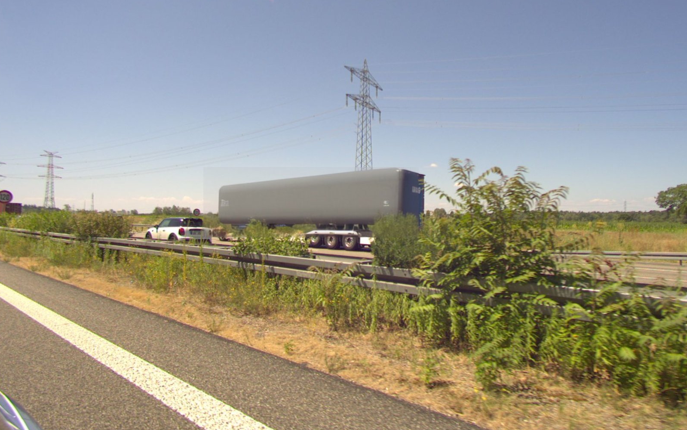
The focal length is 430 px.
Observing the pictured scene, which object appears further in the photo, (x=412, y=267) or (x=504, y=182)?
(x=412, y=267)

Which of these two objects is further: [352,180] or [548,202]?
[352,180]

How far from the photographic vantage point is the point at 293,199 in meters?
25.2

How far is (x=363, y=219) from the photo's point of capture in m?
21.5

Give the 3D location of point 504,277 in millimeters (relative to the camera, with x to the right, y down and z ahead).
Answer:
(4249, 1589, 11193)

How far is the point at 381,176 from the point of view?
20859 millimetres

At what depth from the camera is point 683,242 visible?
20.9 meters

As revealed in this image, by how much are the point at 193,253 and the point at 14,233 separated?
16376mm

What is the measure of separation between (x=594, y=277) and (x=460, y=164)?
1.82m

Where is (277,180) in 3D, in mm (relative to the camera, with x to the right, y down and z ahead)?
(-3948, -2033, 25818)

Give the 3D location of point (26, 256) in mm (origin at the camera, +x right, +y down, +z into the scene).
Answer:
(-10760, 1354, 15022)

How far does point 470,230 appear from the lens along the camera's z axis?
5.16 metres

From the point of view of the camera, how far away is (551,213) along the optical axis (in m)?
4.12

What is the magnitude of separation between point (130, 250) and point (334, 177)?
42.8ft

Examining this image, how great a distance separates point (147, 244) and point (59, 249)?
4.79m

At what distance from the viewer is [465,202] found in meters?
4.87

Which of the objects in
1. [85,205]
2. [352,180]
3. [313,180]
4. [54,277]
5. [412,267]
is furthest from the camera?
[313,180]

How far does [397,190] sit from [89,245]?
12.4m

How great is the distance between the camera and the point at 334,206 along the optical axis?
22.9 metres

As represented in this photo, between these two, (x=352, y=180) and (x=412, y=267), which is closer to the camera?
(x=412, y=267)

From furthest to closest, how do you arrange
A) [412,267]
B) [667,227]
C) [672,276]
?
[667,227], [412,267], [672,276]

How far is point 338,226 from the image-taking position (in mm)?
22659

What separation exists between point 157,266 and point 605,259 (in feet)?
34.8
